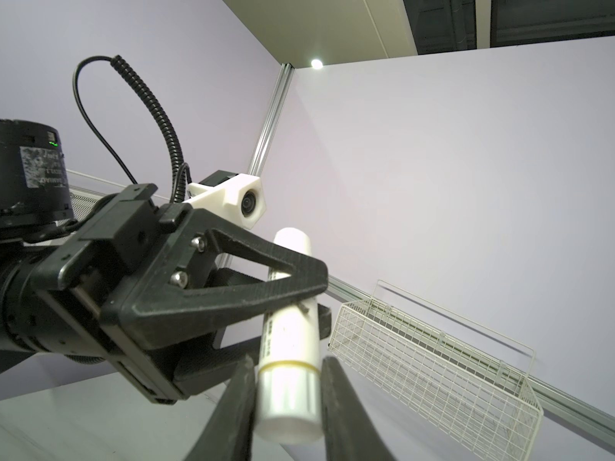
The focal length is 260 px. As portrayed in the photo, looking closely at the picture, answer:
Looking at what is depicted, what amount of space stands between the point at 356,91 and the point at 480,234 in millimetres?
456

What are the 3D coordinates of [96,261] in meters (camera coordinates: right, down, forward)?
(-0.086, 0.012, 0.098)

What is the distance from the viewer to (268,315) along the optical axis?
0.113 m

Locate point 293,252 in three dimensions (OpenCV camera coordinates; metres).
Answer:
(-0.008, 0.010, 0.127)

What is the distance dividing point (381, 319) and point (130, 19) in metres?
0.803

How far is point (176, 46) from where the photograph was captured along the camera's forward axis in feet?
1.950

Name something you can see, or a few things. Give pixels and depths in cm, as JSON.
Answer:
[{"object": "whitish cap", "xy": [288, 403], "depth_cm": 8.3}]

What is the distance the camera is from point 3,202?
11.8 cm

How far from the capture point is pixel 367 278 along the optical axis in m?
0.616

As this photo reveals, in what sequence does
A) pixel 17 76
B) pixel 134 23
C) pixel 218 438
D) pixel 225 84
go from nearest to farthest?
pixel 218 438
pixel 17 76
pixel 134 23
pixel 225 84

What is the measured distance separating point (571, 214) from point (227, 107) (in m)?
0.790

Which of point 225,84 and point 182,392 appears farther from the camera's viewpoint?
point 225,84

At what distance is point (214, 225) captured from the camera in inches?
5.14

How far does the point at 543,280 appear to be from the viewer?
18.09 inches

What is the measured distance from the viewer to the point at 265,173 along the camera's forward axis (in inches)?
34.11

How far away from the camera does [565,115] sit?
0.475 meters

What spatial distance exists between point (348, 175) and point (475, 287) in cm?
35.8

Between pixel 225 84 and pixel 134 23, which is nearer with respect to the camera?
pixel 134 23
